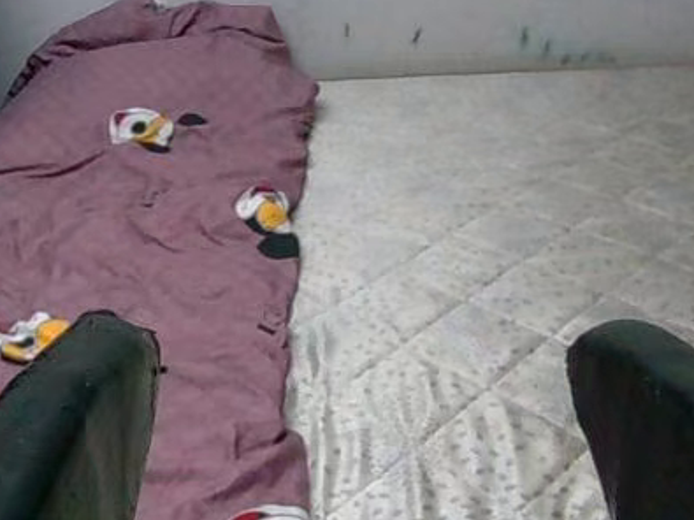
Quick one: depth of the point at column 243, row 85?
1076 millimeters

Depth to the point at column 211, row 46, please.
1132 millimeters

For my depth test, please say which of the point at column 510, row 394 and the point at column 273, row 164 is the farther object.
The point at column 273, row 164

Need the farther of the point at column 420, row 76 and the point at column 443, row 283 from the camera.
The point at column 420, row 76

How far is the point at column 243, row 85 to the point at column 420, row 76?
340 millimeters

